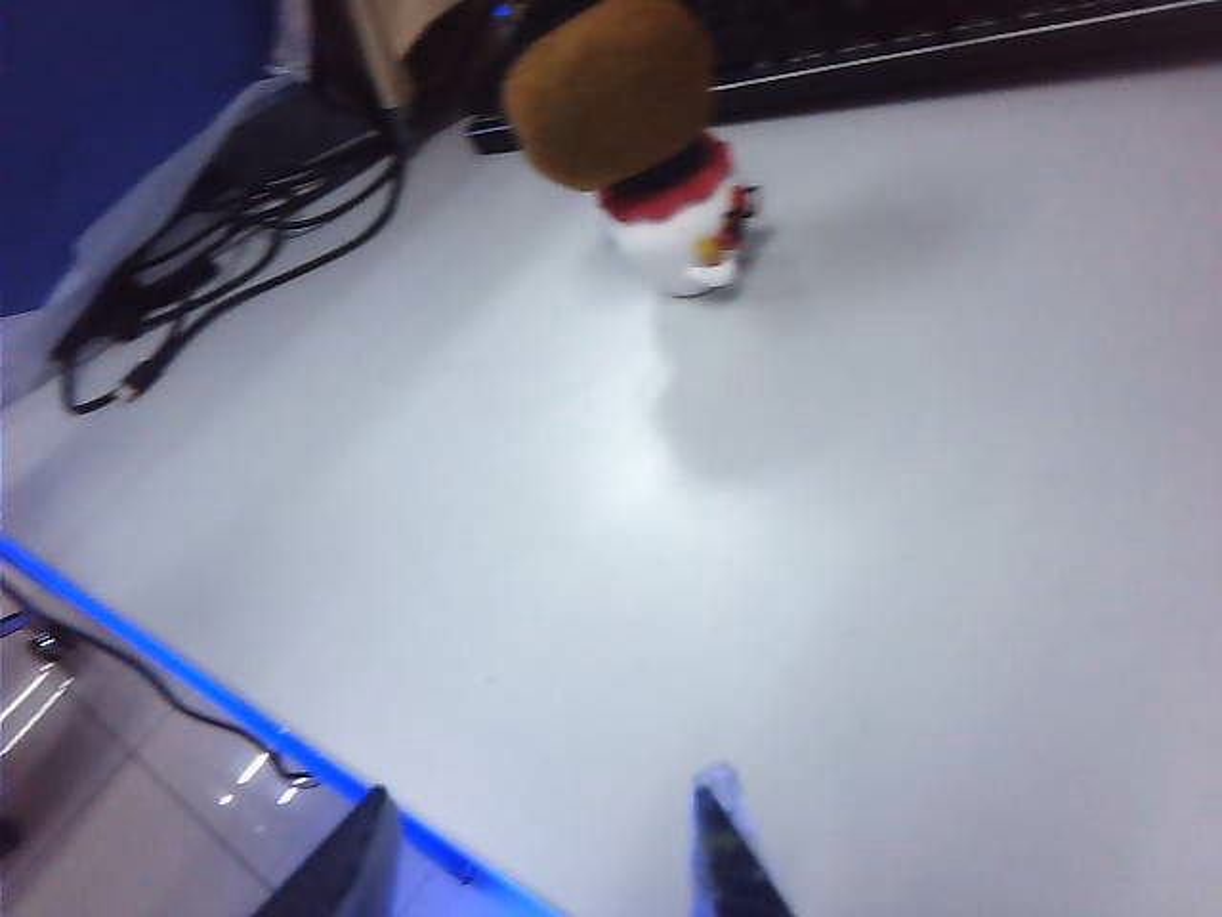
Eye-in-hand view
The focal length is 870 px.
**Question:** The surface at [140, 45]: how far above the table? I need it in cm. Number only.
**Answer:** 10.2

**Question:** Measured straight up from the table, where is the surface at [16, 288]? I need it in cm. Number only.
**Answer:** 3.5

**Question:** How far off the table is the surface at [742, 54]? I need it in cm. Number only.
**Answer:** 2.9

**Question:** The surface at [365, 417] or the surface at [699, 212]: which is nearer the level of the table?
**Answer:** surface at [365, 417]

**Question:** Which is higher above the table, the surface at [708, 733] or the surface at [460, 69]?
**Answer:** surface at [460, 69]

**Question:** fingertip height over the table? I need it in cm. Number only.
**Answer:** 10.9

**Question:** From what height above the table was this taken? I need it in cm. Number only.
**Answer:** 19.5

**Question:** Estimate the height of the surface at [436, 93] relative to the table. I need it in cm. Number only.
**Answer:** 1.5

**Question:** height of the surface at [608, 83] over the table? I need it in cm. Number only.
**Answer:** 9.2

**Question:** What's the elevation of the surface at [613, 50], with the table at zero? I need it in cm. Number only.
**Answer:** 9.9

